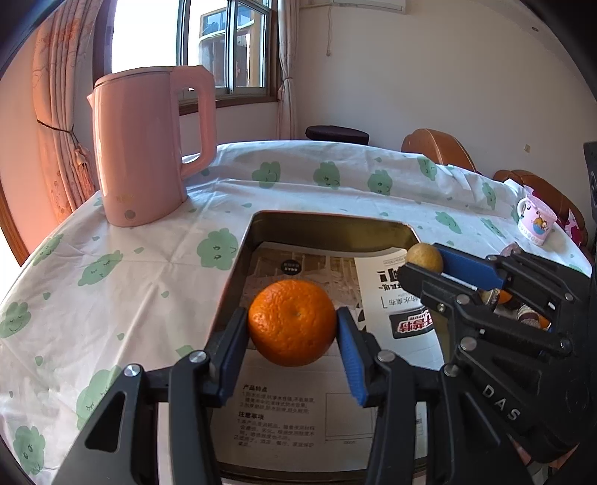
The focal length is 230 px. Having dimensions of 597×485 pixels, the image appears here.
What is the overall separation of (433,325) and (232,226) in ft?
0.756

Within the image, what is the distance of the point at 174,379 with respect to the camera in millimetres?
61

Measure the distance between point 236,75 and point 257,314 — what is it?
6.599 feet

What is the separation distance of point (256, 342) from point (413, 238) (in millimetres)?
161

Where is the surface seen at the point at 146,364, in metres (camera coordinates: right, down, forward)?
(-0.104, 0.078, 0.125)

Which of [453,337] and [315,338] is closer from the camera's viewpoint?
[453,337]

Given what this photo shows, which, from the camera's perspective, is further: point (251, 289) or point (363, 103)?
point (363, 103)

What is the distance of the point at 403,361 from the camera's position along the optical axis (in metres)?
0.071

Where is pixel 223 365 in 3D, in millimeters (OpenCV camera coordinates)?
(-25, 40, 73)

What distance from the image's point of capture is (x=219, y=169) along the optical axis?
13.56 inches

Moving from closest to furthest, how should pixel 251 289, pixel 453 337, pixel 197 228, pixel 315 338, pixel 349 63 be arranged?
pixel 453 337 < pixel 315 338 < pixel 251 289 < pixel 197 228 < pixel 349 63

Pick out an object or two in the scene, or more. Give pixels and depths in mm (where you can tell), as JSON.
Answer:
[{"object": "metal tray", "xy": [328, 224], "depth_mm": 207}, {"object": "printed paper sheet", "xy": [284, 410], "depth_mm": 113}, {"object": "cloud-print tablecloth", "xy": [131, 269], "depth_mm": 196}, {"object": "pink mug", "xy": [535, 220]}, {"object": "pink electric kettle", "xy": [146, 146], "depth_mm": 220}, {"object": "orange tangerine", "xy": [292, 322], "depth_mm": 100}]

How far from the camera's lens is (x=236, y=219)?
27.2 cm

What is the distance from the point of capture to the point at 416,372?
0.223 feet

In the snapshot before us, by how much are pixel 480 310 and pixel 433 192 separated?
354 mm

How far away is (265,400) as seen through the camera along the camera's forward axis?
0.118 metres

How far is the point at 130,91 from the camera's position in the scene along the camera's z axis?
0.538 feet

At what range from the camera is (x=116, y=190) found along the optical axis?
22.8 centimetres
